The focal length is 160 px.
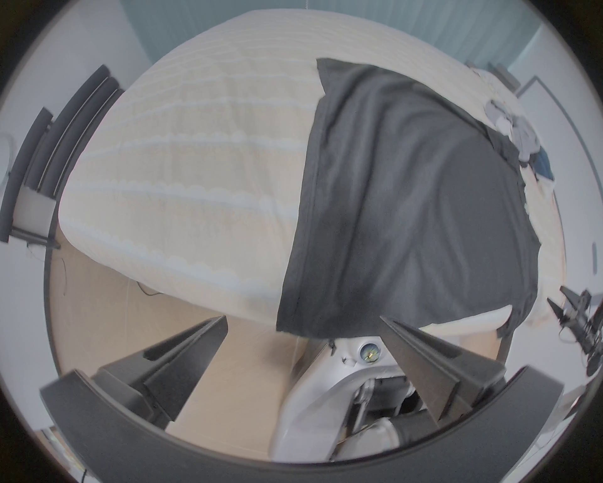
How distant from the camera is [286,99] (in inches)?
7.05

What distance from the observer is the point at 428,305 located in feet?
0.454

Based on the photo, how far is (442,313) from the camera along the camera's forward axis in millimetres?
139

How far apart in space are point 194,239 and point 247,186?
0.074 m

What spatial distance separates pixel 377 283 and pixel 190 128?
0.293m

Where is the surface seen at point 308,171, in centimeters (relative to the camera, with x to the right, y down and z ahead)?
(0.8, -7.1, 15.8)

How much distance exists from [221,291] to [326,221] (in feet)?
0.382

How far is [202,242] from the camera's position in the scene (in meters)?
0.143

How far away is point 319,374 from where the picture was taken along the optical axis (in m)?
0.290

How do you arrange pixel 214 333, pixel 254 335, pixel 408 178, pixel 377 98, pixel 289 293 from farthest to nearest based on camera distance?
pixel 254 335
pixel 377 98
pixel 408 178
pixel 289 293
pixel 214 333

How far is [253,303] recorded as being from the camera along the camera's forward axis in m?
0.141

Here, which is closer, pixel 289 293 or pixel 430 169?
pixel 289 293

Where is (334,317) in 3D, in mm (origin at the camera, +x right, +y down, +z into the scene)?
(29, 67, 135)

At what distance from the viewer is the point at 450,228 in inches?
5.90

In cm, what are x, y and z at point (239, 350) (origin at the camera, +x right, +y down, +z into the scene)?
(-22.9, 40.1, 51.2)

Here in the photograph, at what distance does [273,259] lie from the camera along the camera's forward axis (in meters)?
0.144

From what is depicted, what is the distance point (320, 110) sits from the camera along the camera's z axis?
0.174m

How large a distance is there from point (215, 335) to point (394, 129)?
0.279 m

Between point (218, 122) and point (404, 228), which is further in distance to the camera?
point (218, 122)

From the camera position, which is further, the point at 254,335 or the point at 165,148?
the point at 254,335

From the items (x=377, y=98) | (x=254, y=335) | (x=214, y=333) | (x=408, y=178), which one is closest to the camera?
(x=214, y=333)

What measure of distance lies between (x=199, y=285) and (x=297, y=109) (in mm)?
236

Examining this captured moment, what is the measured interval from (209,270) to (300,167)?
136mm
